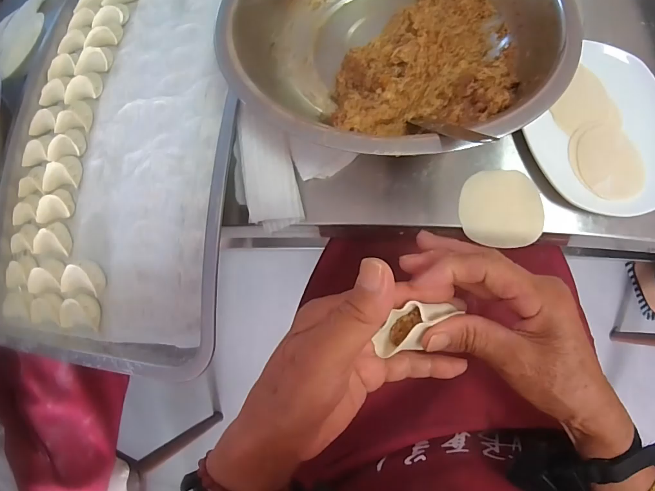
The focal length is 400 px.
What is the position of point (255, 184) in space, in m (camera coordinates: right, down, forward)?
(-0.058, -0.049, 0.312)

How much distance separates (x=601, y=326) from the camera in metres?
0.828

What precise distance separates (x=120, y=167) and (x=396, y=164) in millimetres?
307

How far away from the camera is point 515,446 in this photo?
268 mm

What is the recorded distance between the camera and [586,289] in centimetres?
82.0

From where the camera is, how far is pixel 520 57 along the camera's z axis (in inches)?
11.60

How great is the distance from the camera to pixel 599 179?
0.281 meters

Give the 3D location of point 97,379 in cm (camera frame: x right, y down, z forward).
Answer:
(-33.3, 17.1, 46.8)

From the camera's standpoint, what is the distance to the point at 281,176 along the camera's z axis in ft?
1.039

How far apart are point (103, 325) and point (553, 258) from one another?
0.492 m

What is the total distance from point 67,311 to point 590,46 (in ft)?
1.912

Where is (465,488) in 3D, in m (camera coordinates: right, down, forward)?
(0.093, 0.173, 0.231)

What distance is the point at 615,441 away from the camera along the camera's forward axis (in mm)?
179

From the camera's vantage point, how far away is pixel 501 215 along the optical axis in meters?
0.303

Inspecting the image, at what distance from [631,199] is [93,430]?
69.8 cm

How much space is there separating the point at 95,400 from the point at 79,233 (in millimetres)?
247

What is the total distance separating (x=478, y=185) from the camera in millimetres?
309
